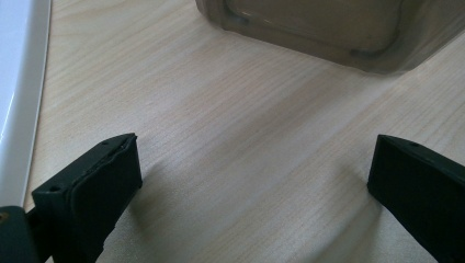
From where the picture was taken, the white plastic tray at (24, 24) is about 132 mm away.
